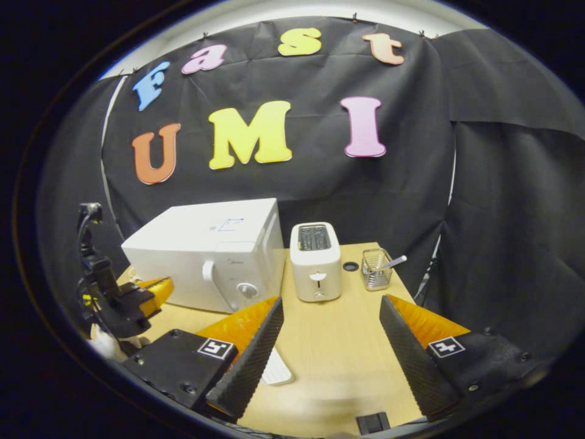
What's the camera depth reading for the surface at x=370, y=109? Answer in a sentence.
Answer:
The z-distance from the camera to the surface at x=370, y=109 is 0.654 meters.
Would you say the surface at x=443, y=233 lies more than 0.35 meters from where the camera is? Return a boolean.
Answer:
true
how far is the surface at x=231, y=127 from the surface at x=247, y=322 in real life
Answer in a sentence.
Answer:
The direct distance between the surface at x=247, y=322 and the surface at x=231, y=127 works out to 0.860 meters.
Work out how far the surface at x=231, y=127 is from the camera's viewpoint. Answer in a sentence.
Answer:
Relative to the camera, the surface at x=231, y=127 sits at a depth of 0.739 meters.
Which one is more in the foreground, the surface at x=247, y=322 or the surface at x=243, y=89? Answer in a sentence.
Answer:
Out of the surface at x=247, y=322 and the surface at x=243, y=89, closest to the camera is the surface at x=247, y=322.
